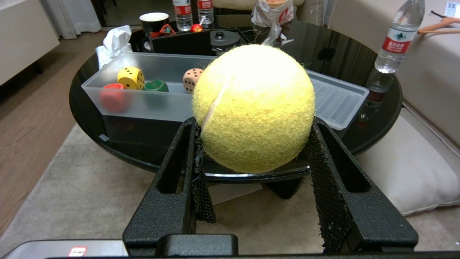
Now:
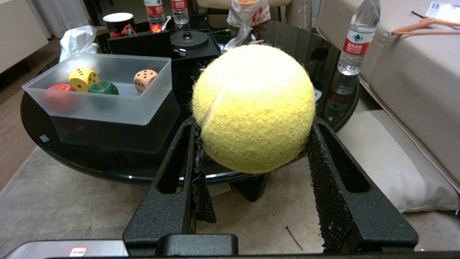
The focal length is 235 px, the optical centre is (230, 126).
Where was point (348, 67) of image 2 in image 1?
[385, 65]
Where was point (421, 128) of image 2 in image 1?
[449, 124]
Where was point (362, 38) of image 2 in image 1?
[404, 37]
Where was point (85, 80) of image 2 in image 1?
[134, 79]
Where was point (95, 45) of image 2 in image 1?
[129, 45]
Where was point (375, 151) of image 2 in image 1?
[404, 148]
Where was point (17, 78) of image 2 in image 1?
[29, 79]
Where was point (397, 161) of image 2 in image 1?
[427, 157]
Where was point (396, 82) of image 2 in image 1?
[420, 80]
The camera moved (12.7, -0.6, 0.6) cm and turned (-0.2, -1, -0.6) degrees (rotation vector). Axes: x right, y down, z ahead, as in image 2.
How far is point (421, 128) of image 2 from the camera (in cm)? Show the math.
Match in image 1: (449, 124)
Lens distortion: small
With the camera's turn undone = (449, 124) rotated by (0.2, 1, 0.6) degrees = (457, 125)
Parallax in x = 457 - 421 = 36 px
Pixels from centre = 457 - 230 = 227 px
Depth = (focal length * move right - pixels from centre * move ahead) / parallax = (235 * 12.7 - 227 * 0.6) / 36 = (2984.5 - 136.2) / 36 = 2848.3 / 36 = 79.1 cm
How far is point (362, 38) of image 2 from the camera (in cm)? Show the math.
Match in image 1: (404, 37)
Lens distortion: small
With the camera's turn undone = (404, 37) rotated by (0.2, 1, 0.6) degrees = (412, 37)
Parallax in x = 412 - 362 = 50 px
Pixels from centre = 412 - 230 = 182 px
Depth = (focal length * move right - pixels from centre * move ahead) / parallax = (235 * 12.7 - 182 * 0.6) / 50 = (2984.5 - 109.2) / 50 = 2875.3 / 50 = 57.5 cm
